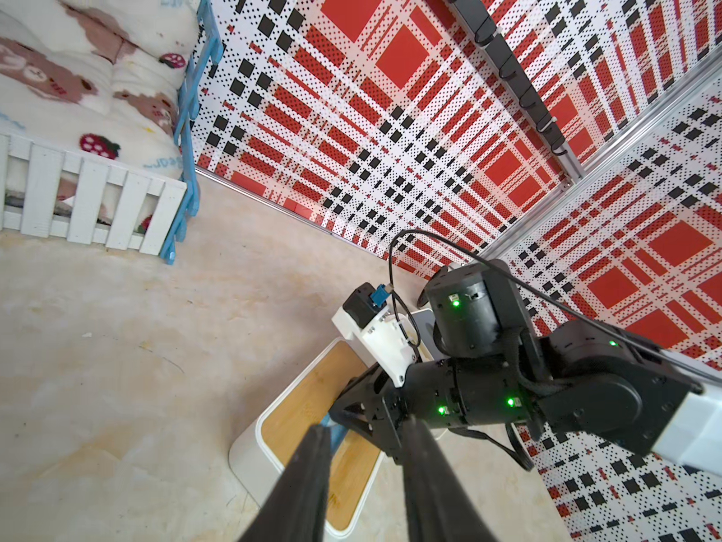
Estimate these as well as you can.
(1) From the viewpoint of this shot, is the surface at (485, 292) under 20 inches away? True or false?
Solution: True
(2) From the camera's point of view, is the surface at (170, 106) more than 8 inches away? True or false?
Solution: True
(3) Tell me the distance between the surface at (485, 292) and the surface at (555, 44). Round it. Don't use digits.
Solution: Twenty-three inches
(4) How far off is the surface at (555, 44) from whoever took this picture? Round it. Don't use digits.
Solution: Twenty-two inches
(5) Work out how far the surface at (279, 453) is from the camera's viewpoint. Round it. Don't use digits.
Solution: Ten inches
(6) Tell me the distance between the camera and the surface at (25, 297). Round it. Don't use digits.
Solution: Eleven inches
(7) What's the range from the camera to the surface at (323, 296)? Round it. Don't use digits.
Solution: Twenty-one inches
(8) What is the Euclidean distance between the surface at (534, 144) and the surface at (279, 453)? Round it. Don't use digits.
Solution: Thirty-one inches
